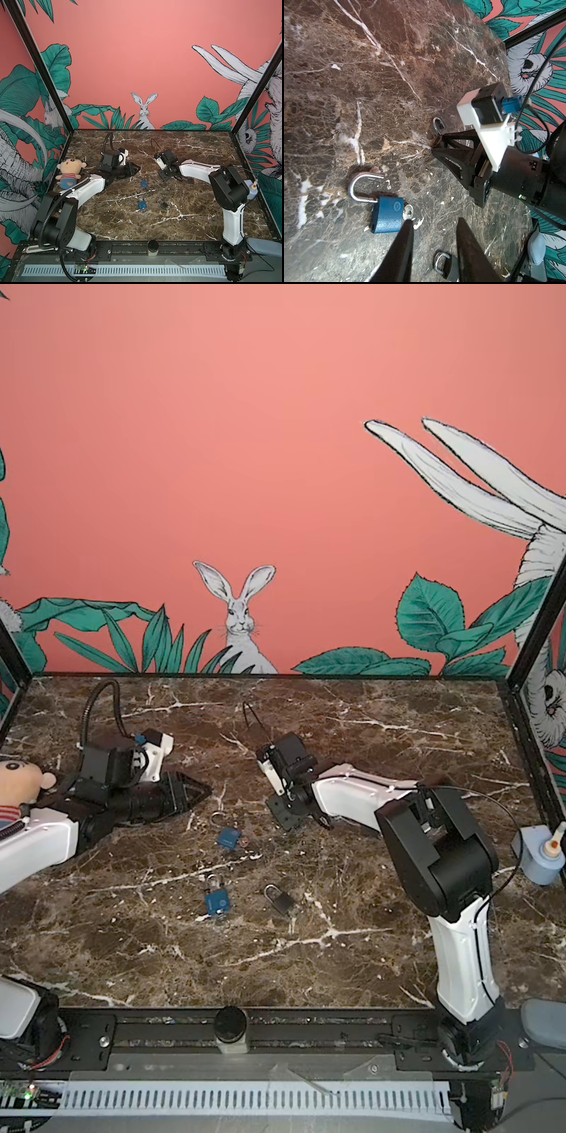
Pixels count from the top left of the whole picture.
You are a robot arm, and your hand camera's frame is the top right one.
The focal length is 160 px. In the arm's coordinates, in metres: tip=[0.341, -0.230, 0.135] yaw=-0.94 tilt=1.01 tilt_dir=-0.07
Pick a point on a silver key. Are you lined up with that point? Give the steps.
Silver key: at (408, 210)
Going straight down, the gripper lands at: (352, 204)
Error right in the picture ≈ 0.071 m
Error up in the picture ≈ -0.015 m
Picture right, in the arm's axes = (cos(yaw), sin(yaw)) = (cos(-0.94), sin(-0.94)) = (0.590, -0.808)
Picture up, in the arm's axes = (-sin(yaw), cos(yaw)) = (0.808, 0.590)
Move = error right · picture right + error up · picture up = 0.071 · (0.590, -0.808) + (-0.015) · (0.808, 0.590) = (0.030, -0.066) m
Target = tip + move = (0.341, -0.230) + (0.030, -0.066) = (0.371, -0.296) m
Length of the move = √(0.030² + (-0.066)²) = 0.072 m
Lined up (within 0.02 m)? 0.072 ≥ 0.02, so no
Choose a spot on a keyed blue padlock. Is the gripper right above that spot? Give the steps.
Keyed blue padlock: at (387, 215)
Going straight down, the gripper lands at: (352, 204)
Error right in the picture ≈ 0.034 m
Error up in the picture ≈ -0.014 m
Picture right, in the arm's axes = (cos(yaw), sin(yaw)) = (cos(-0.94), sin(-0.94)) = (0.590, -0.808)
Picture up, in the arm's axes = (-sin(yaw), cos(yaw)) = (0.808, 0.590)
Move = error right · picture right + error up · picture up = 0.034 · (0.590, -0.808) + (-0.014) · (0.808, 0.590) = (0.009, -0.036) m
Target = tip + move = (0.341, -0.230) + (0.009, -0.036) = (0.350, -0.266) m
Length of the move = √(0.009² + (-0.036)²) = 0.037 m
Lined up (within 0.02 m)? 0.037 ≥ 0.02, so no
